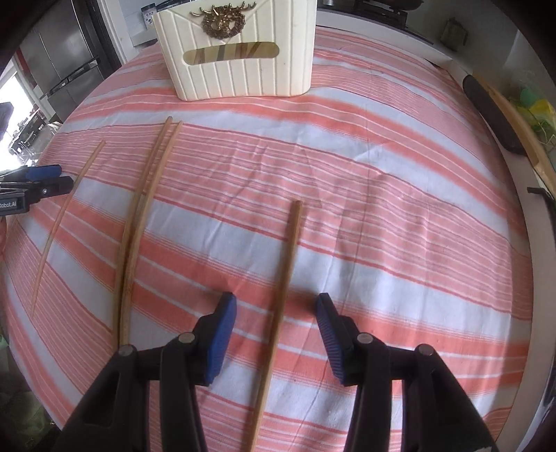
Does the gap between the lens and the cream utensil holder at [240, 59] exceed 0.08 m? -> Yes
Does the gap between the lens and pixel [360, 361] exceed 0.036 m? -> Yes
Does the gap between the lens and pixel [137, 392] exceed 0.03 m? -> Yes
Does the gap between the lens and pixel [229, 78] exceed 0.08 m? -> Yes
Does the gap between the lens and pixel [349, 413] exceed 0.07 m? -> Yes
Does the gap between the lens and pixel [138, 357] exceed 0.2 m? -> No
